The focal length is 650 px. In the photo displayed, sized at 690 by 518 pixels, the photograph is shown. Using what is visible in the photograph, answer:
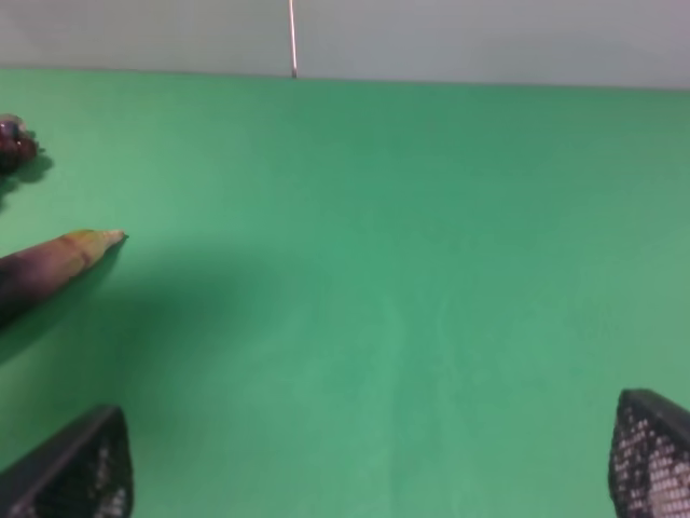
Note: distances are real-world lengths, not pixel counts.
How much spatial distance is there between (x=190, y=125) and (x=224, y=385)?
0.937 ft

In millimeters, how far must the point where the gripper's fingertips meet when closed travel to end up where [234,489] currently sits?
269

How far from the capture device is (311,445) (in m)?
0.382

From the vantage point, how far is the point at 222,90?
0.642 m

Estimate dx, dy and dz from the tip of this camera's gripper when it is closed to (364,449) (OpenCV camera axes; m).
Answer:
(0.008, 0.079, 0.260)

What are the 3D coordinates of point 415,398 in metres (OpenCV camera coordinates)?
(0.042, 0.085, 0.404)

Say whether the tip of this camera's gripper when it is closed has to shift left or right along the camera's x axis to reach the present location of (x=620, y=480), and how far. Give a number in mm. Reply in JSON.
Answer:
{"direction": "right", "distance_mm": 45}

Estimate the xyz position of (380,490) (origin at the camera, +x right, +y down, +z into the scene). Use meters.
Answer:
(0.018, 0.126, 0.363)

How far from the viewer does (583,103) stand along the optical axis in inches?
25.09

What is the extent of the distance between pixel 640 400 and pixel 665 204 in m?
0.484

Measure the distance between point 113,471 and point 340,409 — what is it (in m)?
0.295

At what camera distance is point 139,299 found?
0.459m

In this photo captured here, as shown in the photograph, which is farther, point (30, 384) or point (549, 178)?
point (549, 178)

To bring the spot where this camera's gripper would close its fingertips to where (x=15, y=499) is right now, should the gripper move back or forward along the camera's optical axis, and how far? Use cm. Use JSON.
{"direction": "back", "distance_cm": 3.4}

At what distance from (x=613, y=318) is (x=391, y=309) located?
0.498ft

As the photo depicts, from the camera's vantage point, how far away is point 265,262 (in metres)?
0.486

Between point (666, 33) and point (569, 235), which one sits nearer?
point (569, 235)

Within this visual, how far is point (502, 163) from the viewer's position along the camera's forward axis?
1.881 feet

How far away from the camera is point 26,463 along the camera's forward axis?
0.314 ft

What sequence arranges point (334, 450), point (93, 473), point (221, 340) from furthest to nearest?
1. point (221, 340)
2. point (334, 450)
3. point (93, 473)

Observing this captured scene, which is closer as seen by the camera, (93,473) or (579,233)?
(93,473)

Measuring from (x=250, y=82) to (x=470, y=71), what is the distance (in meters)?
0.216

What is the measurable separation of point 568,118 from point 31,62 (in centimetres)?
52.6

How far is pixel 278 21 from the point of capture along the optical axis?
616 mm

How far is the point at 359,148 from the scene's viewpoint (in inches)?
23.00

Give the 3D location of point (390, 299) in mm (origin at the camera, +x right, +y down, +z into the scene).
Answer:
(31, 27, 461)

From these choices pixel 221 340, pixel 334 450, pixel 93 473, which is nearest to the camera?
pixel 93 473
